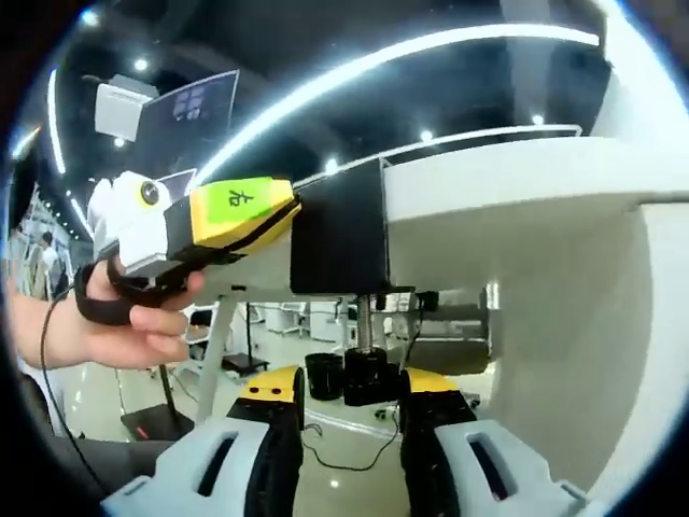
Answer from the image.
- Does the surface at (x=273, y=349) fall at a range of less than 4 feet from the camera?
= no
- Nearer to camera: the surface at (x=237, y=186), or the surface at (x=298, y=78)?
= surface at (x=237, y=186)
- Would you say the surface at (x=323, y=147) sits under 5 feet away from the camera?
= no
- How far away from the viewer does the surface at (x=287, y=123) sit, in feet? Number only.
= 8.5
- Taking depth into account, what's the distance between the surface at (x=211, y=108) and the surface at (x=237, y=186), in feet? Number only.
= 3.2
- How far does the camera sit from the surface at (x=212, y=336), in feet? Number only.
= 1.9
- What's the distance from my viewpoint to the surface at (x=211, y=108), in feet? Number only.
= 2.1
